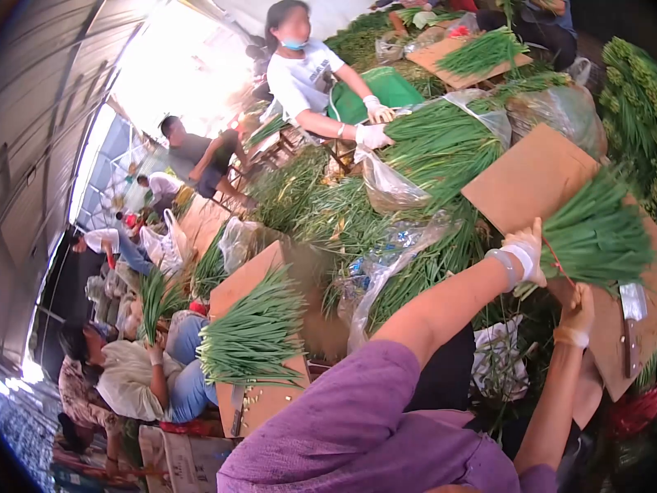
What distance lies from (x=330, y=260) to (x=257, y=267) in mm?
400

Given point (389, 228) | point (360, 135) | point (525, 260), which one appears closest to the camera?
point (525, 260)

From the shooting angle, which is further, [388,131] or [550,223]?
[388,131]

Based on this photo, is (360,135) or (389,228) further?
(389,228)

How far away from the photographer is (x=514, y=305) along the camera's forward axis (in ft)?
1.973

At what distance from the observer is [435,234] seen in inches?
30.71

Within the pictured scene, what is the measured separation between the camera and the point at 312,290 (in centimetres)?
121.6

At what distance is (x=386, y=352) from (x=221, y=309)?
0.859 meters

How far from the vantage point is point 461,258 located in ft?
2.206

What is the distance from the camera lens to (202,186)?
1794 mm

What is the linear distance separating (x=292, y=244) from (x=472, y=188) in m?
1.033

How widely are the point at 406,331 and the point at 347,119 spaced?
105.0cm

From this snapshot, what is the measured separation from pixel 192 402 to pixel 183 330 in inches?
14.35

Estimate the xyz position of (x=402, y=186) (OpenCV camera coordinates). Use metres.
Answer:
(0.222, -0.181, 0.727)

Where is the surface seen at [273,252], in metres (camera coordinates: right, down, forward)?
(-0.194, 0.021, 0.875)

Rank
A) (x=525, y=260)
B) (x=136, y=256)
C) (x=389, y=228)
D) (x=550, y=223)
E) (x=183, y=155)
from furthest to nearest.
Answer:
1. (x=136, y=256)
2. (x=183, y=155)
3. (x=389, y=228)
4. (x=550, y=223)
5. (x=525, y=260)

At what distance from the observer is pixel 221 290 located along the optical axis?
0.982 metres

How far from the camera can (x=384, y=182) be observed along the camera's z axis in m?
0.749

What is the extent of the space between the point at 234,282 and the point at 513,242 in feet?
3.027

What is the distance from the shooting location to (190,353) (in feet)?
3.357

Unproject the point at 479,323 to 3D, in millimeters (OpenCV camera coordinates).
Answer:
(437, 229, 616)

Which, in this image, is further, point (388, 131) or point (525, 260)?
point (388, 131)

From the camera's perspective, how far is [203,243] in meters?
2.241
